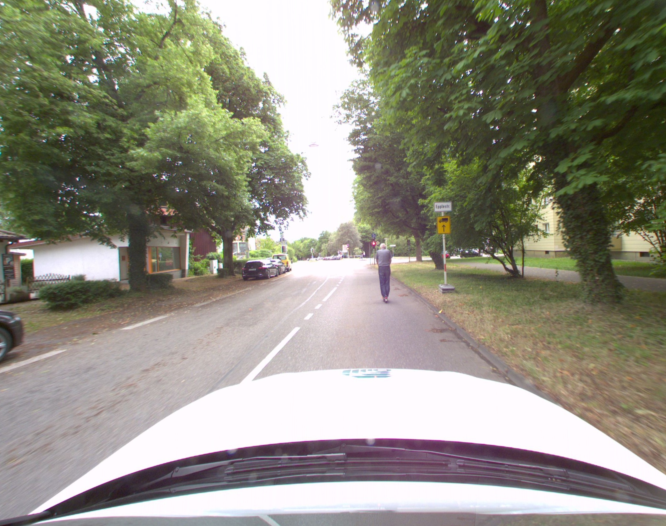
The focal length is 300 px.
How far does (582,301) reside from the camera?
5.38 meters

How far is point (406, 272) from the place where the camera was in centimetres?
1962

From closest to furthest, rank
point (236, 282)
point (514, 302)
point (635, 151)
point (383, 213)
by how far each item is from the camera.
1. point (635, 151)
2. point (514, 302)
3. point (236, 282)
4. point (383, 213)

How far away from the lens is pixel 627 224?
47.5 feet

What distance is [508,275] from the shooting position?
13.1m

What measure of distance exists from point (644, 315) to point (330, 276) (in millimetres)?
18744

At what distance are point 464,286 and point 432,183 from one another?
4.10 m

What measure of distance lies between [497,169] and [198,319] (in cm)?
774

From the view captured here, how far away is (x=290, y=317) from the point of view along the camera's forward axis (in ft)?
25.4

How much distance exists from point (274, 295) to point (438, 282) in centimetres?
686

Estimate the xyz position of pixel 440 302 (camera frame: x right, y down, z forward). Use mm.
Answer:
(2923, 1048, 7995)

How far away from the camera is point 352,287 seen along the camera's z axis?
14565 mm

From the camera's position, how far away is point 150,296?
13138 millimetres

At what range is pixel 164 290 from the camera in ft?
48.2

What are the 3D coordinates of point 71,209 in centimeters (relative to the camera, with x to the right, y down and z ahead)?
(-1006, -208, 1286)

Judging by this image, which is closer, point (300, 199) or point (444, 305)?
point (444, 305)

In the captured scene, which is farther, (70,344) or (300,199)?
(300,199)

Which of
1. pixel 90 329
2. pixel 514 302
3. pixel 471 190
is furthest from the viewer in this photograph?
pixel 471 190

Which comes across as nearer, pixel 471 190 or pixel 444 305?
pixel 444 305

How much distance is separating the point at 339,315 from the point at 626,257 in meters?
22.2

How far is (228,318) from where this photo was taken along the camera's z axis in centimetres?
794

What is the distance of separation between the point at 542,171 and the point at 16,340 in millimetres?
9672

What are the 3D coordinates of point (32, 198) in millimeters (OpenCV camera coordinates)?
(-9404, -2043, 10569)
